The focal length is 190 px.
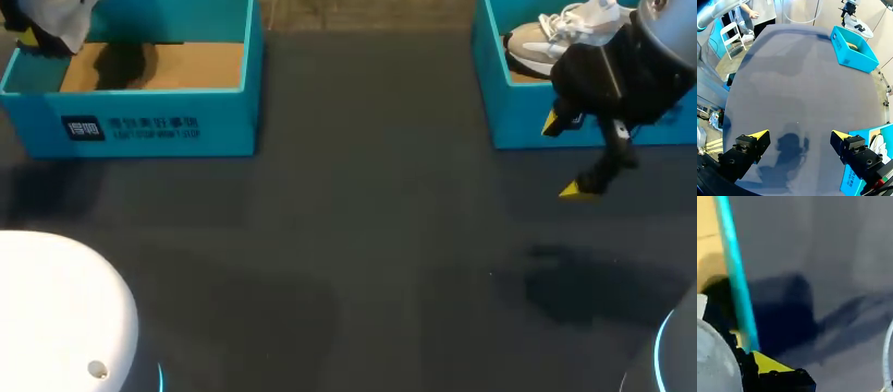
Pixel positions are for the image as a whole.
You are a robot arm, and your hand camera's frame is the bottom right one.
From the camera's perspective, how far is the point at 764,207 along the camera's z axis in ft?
1.068

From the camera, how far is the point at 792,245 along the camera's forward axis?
0.347 metres

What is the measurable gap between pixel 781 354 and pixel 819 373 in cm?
10.0

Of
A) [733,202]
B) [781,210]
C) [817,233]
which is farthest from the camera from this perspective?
[817,233]

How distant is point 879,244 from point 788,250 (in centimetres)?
23.9

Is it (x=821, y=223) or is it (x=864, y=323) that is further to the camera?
(x=864, y=323)

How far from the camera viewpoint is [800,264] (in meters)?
0.354

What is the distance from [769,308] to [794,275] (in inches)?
2.95

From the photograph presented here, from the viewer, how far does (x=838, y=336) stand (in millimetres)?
394

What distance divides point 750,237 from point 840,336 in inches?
10.44

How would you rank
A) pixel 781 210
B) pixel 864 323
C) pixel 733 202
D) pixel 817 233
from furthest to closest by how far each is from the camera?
pixel 864 323 → pixel 817 233 → pixel 781 210 → pixel 733 202

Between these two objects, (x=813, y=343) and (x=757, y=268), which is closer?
(x=757, y=268)

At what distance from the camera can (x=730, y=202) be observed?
0.303 metres

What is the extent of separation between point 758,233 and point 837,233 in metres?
0.164

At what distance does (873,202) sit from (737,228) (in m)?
0.341

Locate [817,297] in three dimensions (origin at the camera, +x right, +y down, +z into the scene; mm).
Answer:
(43, 6, 370)

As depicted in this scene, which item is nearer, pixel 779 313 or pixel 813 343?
pixel 779 313

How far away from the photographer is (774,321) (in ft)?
1.124

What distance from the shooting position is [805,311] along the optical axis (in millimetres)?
363

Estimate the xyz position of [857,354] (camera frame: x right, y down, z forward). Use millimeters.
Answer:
(152, 138, 419)

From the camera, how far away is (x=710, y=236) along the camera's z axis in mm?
290

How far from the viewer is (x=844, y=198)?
1.274 feet

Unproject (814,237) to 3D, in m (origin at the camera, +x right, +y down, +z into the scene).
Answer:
(0.041, -0.106, 0.363)
